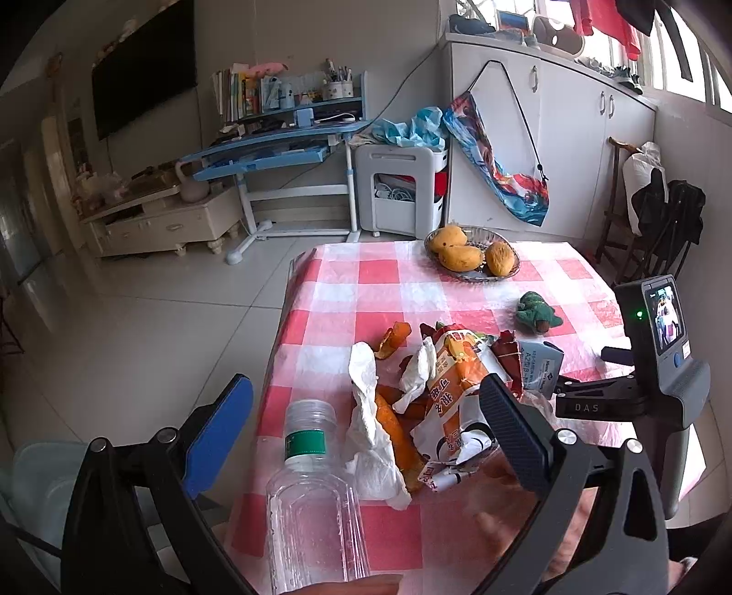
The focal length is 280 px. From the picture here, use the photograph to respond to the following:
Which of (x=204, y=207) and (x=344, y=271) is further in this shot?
(x=204, y=207)

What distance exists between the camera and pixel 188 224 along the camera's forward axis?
4.114 feet

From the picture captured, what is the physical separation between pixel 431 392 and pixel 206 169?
1154 mm

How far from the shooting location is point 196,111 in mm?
1194

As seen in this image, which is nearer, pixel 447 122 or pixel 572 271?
pixel 572 271

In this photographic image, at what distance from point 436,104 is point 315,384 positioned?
4.472 feet

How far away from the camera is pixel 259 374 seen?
780 millimetres

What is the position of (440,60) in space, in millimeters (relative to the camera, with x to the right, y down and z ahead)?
(361, -1114, 936)

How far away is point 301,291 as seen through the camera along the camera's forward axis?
368mm

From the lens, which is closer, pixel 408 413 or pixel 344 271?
pixel 408 413

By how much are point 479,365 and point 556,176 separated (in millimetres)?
1285

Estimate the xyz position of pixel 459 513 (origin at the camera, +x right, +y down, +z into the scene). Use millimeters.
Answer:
(71, 160, 155)

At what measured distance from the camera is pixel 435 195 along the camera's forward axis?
1127 millimetres

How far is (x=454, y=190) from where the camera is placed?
1.137 metres

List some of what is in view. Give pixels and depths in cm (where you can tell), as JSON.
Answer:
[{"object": "checked tablecloth", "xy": [403, 293], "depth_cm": 36.2}, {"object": "crumpled tissue", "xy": [366, 426], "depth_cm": 16.8}, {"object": "orange snack wrapper", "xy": [453, 403], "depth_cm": 17.8}, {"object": "uncapped clear plastic bottle", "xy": [316, 504]}]

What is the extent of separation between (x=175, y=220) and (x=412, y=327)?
4.920ft

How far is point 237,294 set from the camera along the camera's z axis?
3.576 feet

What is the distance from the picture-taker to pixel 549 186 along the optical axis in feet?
3.379
